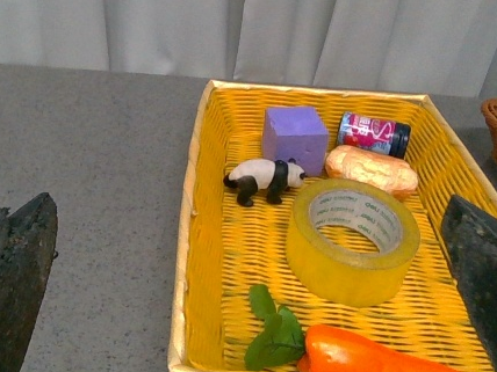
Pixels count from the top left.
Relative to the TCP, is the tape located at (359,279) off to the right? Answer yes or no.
yes

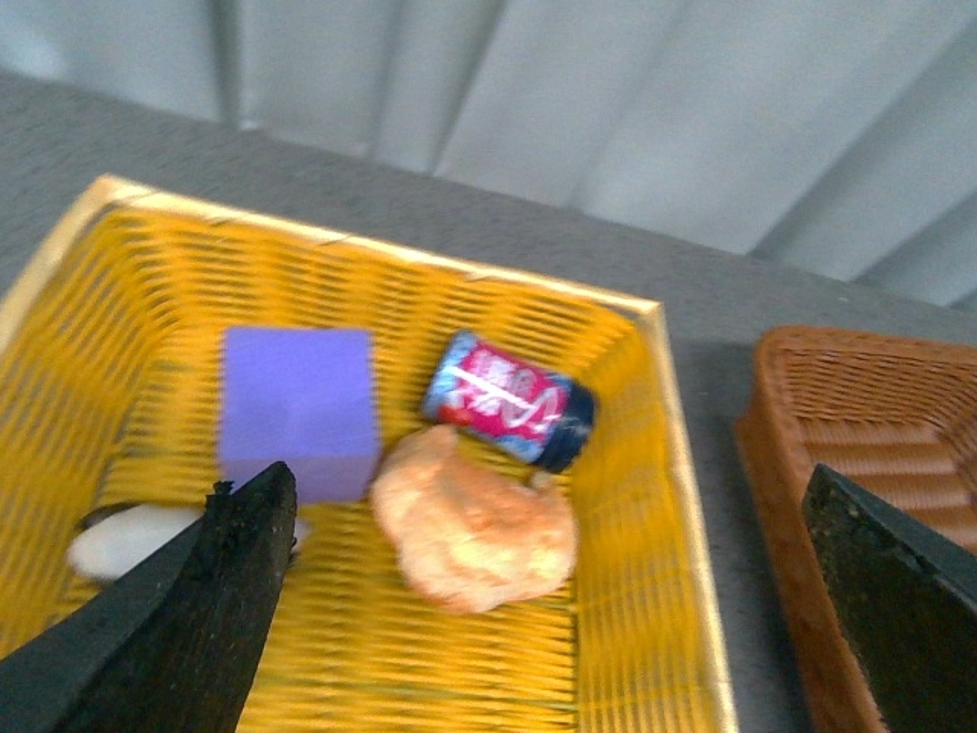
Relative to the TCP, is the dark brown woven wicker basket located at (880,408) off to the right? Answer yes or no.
yes

